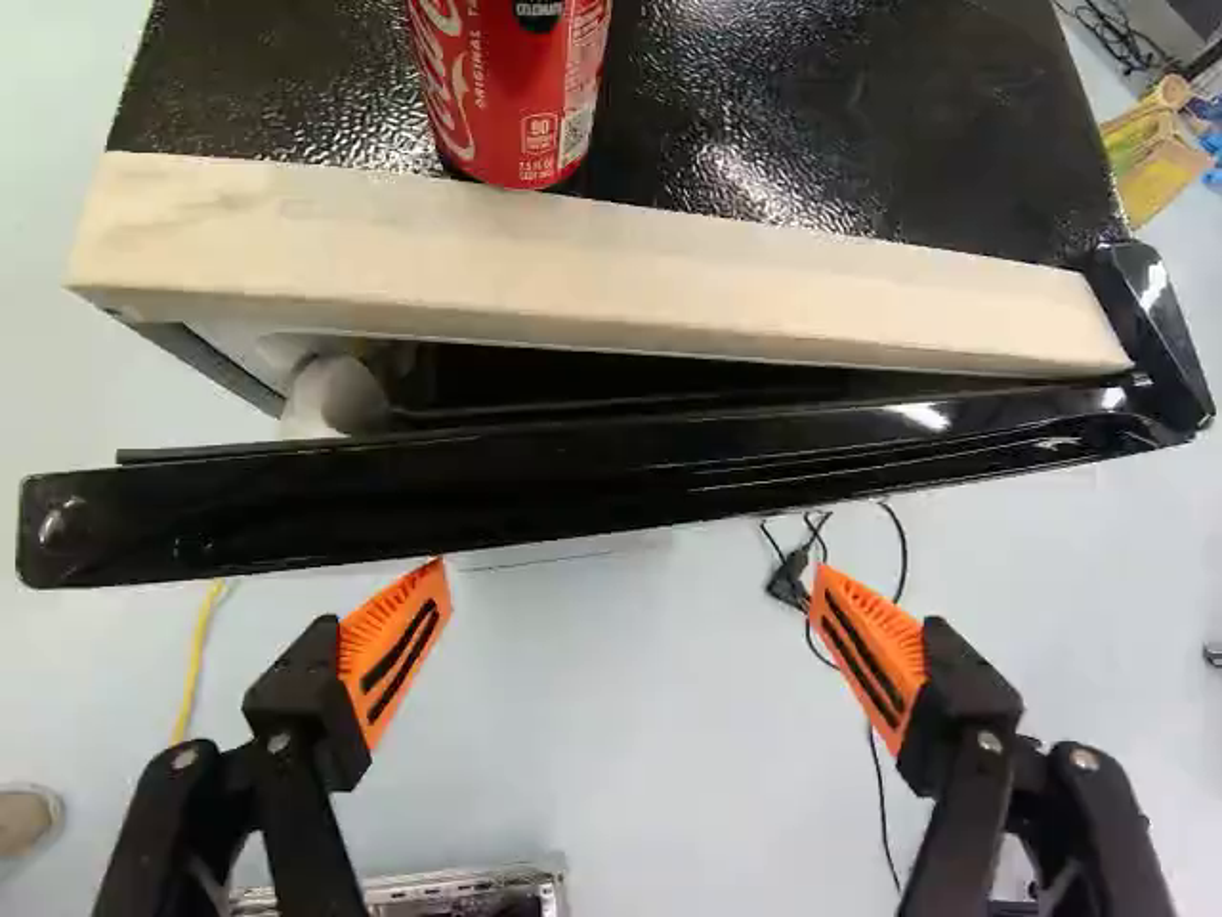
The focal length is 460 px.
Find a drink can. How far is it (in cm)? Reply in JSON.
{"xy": [499, 96], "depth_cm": 14.6}
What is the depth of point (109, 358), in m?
0.799
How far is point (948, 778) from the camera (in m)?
0.096
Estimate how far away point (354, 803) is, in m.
0.773
